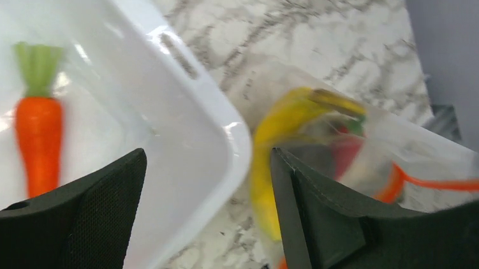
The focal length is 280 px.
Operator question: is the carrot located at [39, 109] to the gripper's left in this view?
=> Yes
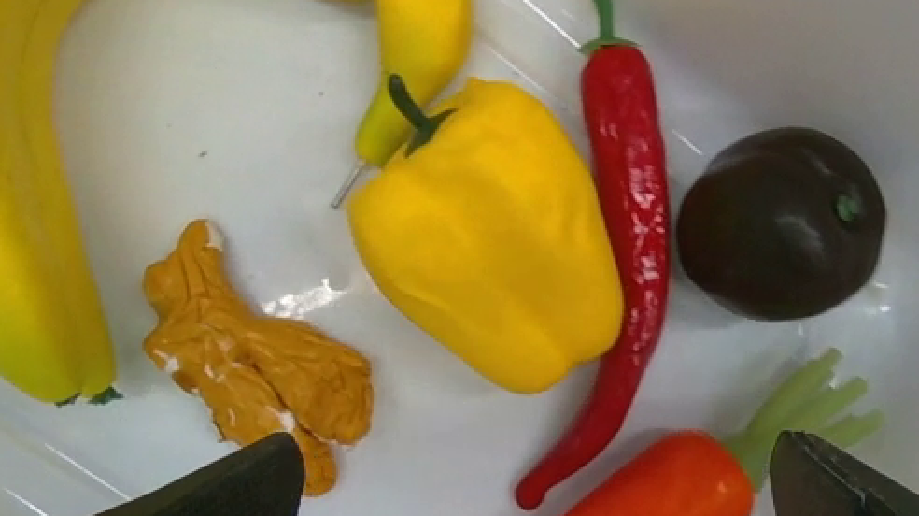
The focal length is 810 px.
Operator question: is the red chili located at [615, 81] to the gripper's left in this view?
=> No
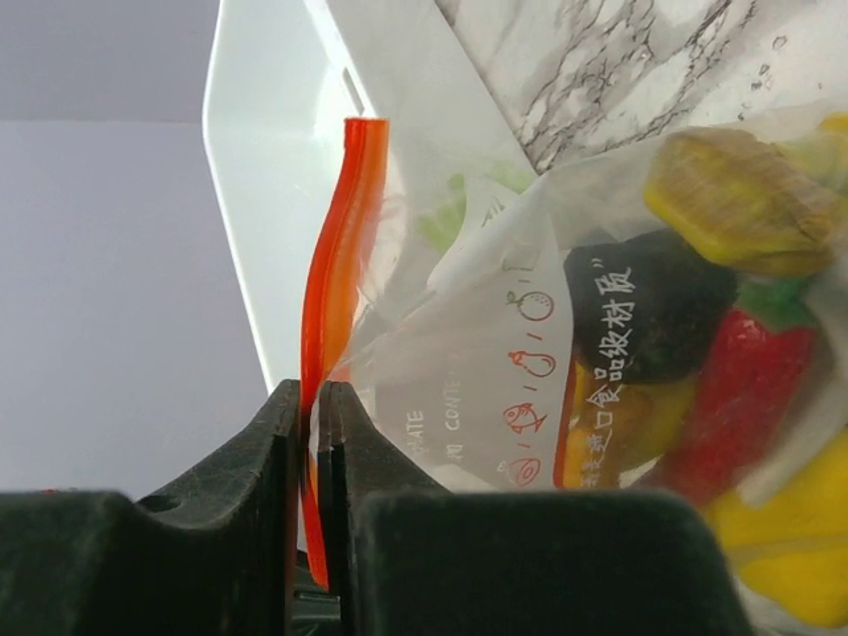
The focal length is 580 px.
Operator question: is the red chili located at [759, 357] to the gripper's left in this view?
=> No
